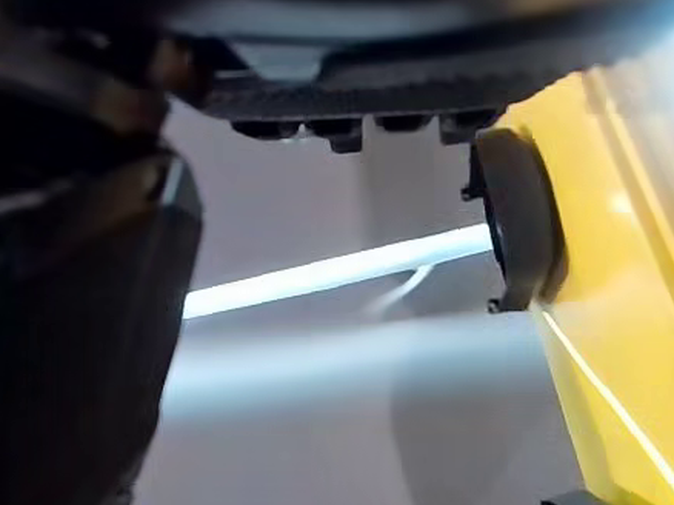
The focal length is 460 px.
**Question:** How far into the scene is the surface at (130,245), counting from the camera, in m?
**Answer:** 0.052 m

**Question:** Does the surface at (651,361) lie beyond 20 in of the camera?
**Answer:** no

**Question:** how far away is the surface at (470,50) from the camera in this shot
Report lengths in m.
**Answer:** 0.047 m

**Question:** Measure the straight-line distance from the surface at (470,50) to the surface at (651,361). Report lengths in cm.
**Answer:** 29.9 cm

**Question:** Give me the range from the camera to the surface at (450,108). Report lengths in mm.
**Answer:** 69 mm

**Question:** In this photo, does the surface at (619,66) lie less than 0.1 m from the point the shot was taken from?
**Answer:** no

